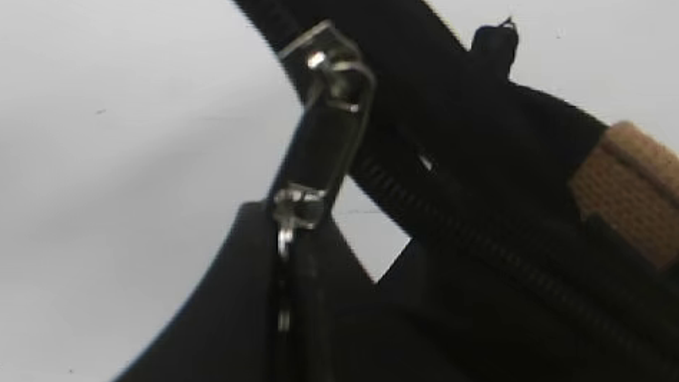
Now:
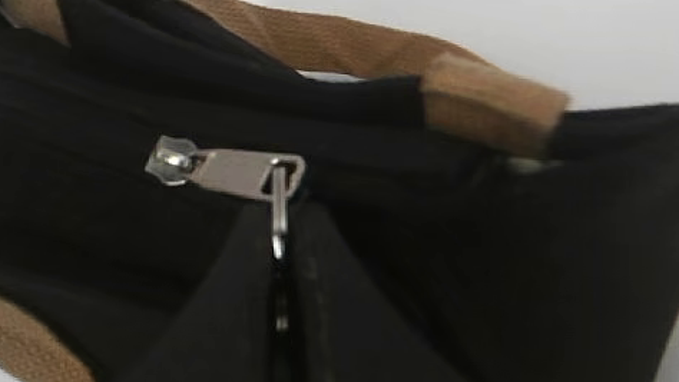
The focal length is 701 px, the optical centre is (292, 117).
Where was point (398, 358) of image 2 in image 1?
on the gripper
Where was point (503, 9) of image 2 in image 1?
out of view
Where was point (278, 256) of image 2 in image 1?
on the gripper
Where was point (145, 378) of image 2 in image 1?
on the gripper
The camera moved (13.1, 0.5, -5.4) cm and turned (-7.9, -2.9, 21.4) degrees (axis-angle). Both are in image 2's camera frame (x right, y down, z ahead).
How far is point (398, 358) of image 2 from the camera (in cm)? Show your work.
In image 1: it moves with the camera, so can't triangulate
Estimated depth ≈ 7.5 cm
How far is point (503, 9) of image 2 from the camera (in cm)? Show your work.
In image 1: out of view, so can't triangulate
Estimated depth ≈ 31.4 cm
